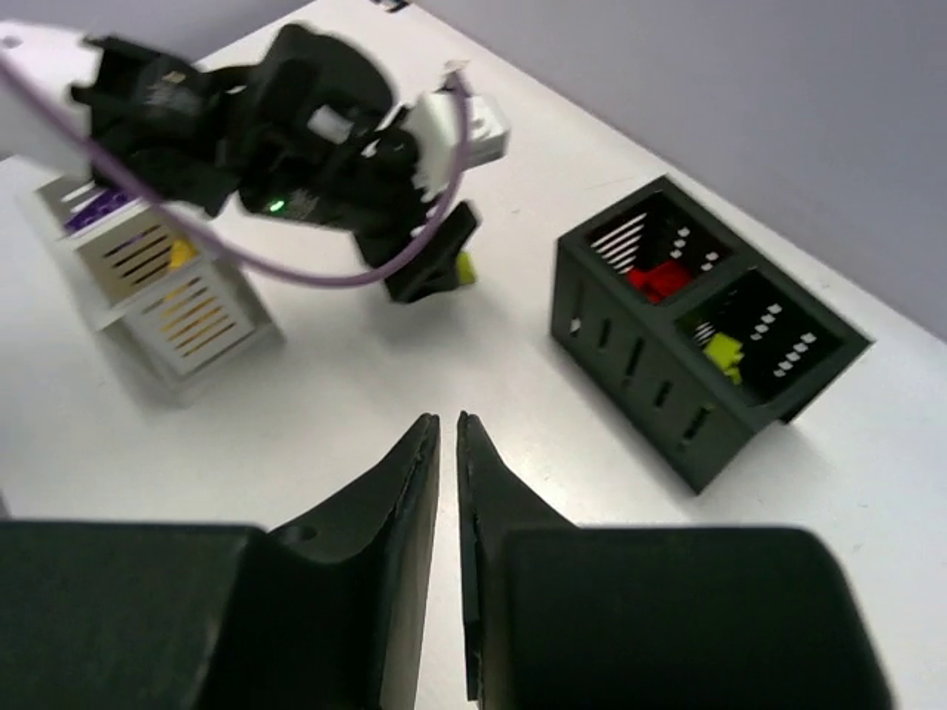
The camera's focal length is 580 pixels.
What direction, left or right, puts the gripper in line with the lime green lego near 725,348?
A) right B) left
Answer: A
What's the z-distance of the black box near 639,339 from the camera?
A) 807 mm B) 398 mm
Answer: B
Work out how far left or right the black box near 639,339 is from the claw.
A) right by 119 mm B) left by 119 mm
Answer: A
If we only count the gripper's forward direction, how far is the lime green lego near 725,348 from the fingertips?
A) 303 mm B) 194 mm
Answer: B
